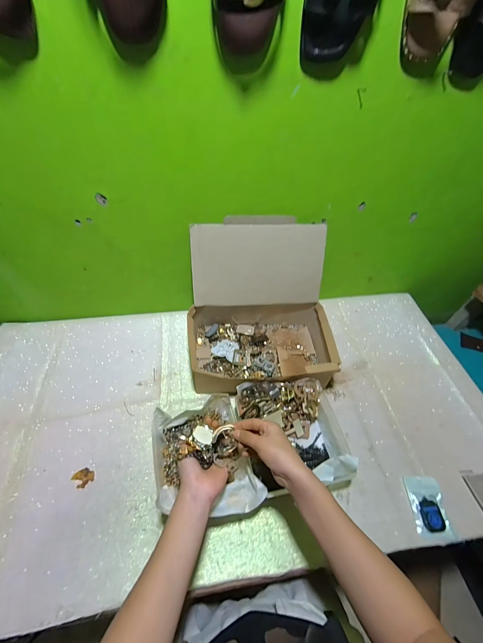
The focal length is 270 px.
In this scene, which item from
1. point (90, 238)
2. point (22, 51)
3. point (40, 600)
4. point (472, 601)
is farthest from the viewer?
point (472, 601)

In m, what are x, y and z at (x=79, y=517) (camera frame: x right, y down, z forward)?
(-0.288, 0.348, 0.486)

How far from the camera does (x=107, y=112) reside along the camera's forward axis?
0.436m

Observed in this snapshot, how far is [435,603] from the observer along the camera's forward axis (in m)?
0.889

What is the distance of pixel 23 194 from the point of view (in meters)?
0.499

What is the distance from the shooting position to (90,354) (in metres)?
0.686

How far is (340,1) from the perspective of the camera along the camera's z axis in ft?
1.162

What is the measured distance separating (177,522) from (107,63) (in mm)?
647

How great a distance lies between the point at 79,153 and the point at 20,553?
68.2 centimetres

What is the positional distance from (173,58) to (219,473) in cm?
62.2

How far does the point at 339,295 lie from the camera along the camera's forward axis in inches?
34.53

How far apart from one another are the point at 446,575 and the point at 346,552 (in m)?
1.049

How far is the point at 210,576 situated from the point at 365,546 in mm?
270

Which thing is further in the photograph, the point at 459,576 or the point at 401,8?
the point at 459,576

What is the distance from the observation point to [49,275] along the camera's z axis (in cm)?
64.6

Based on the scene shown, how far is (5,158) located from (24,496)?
596mm

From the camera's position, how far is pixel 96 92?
16.39 inches

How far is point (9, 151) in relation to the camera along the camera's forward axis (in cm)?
45.0

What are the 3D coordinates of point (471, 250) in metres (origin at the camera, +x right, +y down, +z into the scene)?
(0.657, -0.202, 0.781)

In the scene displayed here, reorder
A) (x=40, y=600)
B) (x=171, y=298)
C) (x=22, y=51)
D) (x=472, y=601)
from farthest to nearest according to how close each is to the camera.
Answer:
(x=472, y=601)
(x=171, y=298)
(x=40, y=600)
(x=22, y=51)

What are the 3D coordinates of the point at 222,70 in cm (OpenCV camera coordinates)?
(-2.8, -37.9, 41.2)

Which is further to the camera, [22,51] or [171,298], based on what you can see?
[171,298]

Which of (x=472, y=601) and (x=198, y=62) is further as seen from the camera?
(x=472, y=601)
